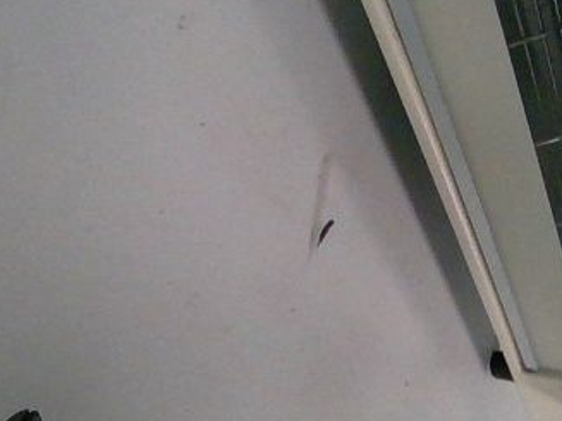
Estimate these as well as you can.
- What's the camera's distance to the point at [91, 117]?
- Depth: 17.8 centimetres.
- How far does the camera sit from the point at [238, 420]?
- Somewhere near 22.1 centimetres.
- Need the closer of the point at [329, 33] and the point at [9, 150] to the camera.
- The point at [9, 150] is closest.
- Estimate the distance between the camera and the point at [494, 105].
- Estimated at 24.9 centimetres.
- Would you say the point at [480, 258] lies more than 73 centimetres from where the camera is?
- No
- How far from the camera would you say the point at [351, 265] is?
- I'd say 27.9 centimetres.
